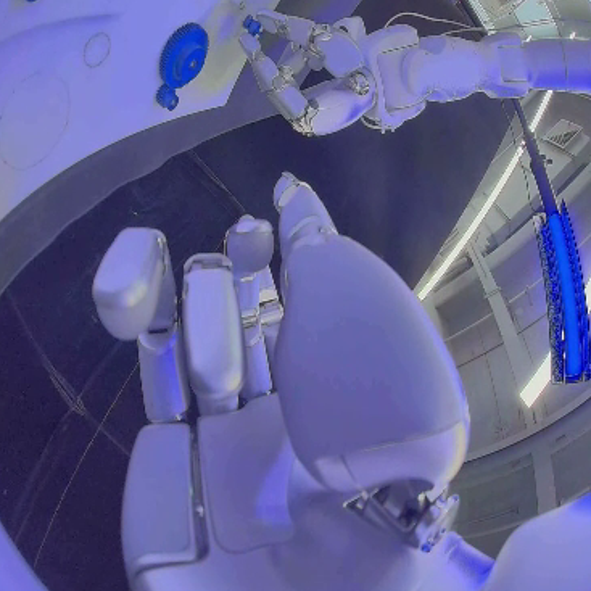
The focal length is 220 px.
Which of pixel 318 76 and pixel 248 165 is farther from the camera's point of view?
pixel 248 165

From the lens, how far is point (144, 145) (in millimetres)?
215

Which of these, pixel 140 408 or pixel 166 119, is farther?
pixel 140 408

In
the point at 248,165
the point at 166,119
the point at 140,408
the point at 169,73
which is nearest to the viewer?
the point at 169,73

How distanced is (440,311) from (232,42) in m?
2.965

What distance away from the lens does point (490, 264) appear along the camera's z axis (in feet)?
5.954

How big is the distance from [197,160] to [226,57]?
1.809ft

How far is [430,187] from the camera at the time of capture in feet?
2.765

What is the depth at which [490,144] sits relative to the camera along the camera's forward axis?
2.304 feet

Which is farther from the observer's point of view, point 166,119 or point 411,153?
point 411,153

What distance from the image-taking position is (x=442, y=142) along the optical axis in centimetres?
73.9

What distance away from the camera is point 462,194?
0.860 meters

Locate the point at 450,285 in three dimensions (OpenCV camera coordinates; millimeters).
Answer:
(1951, -47, 2330)

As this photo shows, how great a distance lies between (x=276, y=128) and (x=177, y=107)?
0.569 meters

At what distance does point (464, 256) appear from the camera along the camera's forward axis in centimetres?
216.5

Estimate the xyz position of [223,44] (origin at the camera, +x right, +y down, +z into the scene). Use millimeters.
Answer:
(-100, -253, 193)

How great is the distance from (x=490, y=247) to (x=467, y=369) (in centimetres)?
128.0

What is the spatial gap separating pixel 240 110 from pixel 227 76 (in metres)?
0.142

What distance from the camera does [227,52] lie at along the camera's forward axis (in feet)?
0.700

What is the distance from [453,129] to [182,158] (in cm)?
114.9

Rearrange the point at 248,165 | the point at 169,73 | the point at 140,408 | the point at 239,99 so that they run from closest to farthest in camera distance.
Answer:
1. the point at 169,73
2. the point at 239,99
3. the point at 140,408
4. the point at 248,165

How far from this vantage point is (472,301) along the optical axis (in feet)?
6.575

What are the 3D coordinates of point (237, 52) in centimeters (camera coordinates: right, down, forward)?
(-9.1, -28.0, 22.9)
